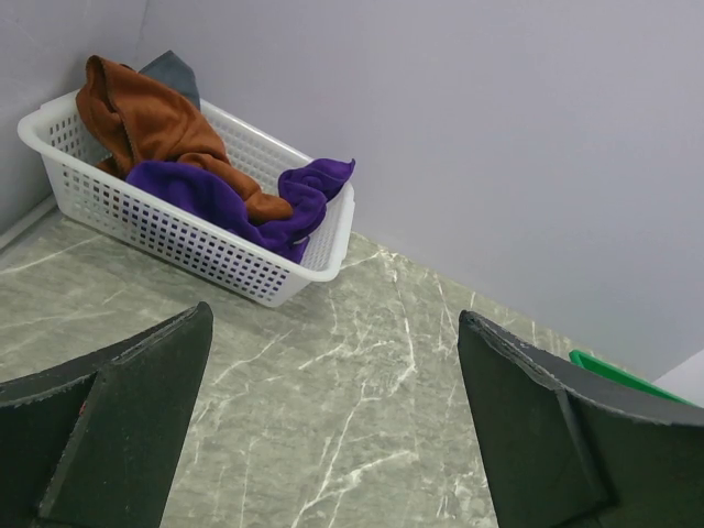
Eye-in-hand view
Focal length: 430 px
In the pointing direction, the distance still to close between the jaws and the basket at column 91, row 197 is 0.250 metres.
Laterally, the basket at column 91, row 197 lies away from the gripper tips by 0.264 metres to the left.
